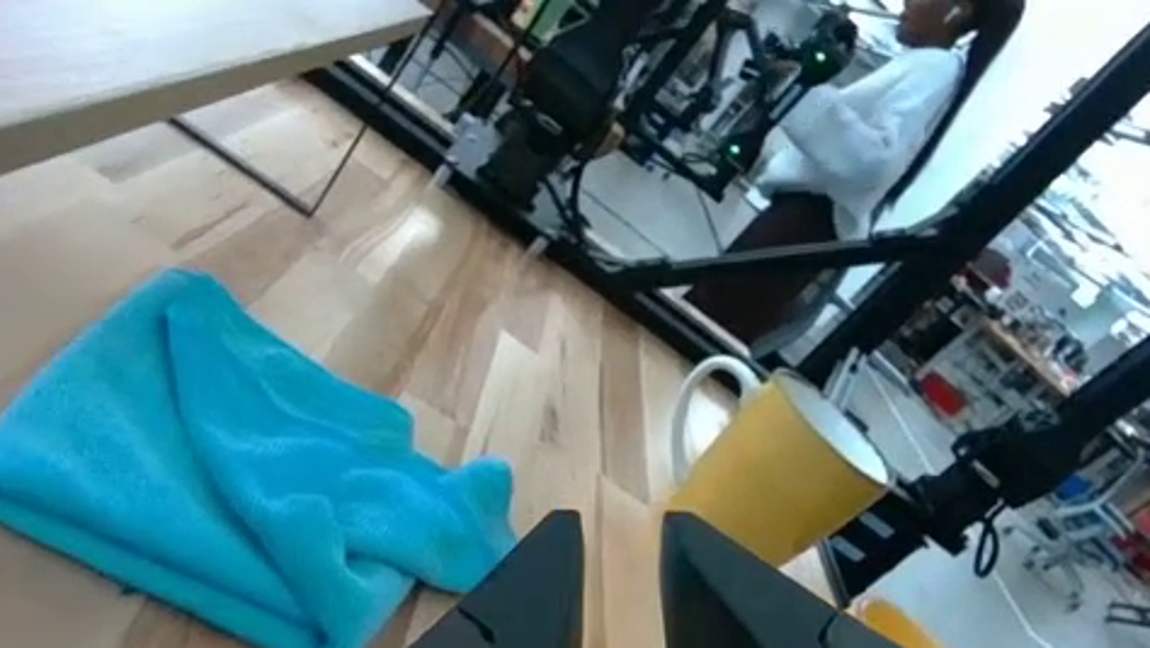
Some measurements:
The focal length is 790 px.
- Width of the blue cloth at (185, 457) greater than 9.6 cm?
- Yes
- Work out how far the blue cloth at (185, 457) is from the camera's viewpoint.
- 27.8 cm
